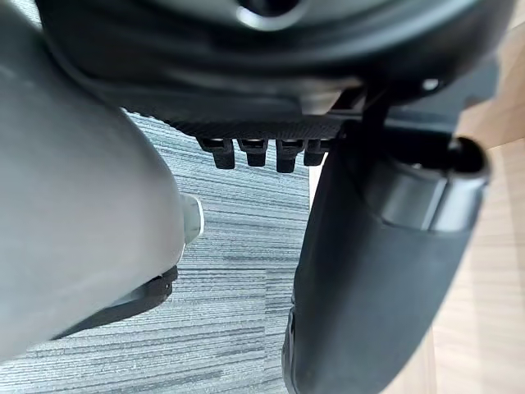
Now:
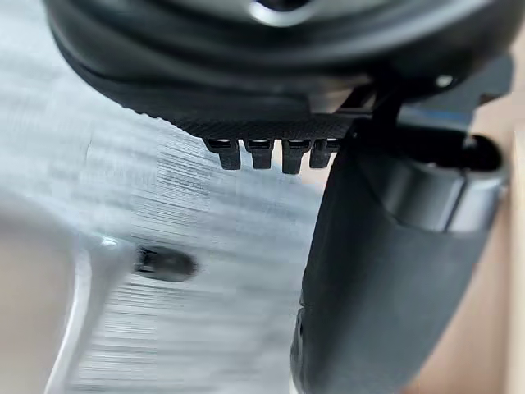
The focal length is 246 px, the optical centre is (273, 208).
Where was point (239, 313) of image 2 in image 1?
[246, 272]
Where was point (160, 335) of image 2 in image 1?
[158, 311]
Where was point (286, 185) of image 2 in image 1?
hidden
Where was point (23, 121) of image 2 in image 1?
out of view
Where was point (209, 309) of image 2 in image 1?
[210, 273]
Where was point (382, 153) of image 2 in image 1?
on the gripper
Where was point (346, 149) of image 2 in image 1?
on the gripper
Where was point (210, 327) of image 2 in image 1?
[215, 293]
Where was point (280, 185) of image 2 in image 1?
hidden
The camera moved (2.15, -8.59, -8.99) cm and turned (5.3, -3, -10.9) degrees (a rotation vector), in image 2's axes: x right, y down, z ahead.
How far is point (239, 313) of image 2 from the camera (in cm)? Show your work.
Same point in image 1: (246, 272)
Lens distortion: small
Without the rotation = (246, 272) rotated by (-5.3, 3, 10.9) degrees = (244, 291)
Disparity in y = 291 − 313 = -22 px
Pixels from centre = 291 − 208 = 83 px
Depth = (focal length × move down − pixels from centre × move ahead) ÷ disparity = (246 × (-8.59) − 83 × (-8.99)) ÷ (-22) = (-2113.14 − (-746.17)) ÷ (-22) = -1366.97 ÷ (-22) = 62.1 cm
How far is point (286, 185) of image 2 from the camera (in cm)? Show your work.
Same point in image 1: hidden, so can't triangulate
Estimated depth ≈ 71.5 cm
